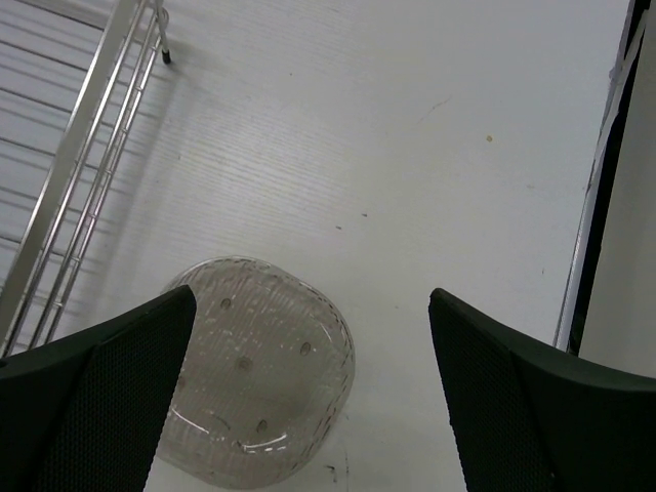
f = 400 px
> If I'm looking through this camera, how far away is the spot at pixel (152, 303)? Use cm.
about 12.1 centimetres
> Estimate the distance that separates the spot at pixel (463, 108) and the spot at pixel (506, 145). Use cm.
about 4.6 centimetres
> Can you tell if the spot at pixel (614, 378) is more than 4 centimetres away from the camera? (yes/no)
yes
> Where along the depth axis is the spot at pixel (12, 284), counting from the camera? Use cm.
about 17.0 centimetres
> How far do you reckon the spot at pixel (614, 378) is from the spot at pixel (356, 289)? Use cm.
about 23.6 centimetres
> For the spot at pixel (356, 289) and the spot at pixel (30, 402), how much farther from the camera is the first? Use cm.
about 23.5 centimetres
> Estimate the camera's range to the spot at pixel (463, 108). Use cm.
about 32.3 centimetres
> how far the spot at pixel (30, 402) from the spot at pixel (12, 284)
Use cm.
about 13.5 centimetres
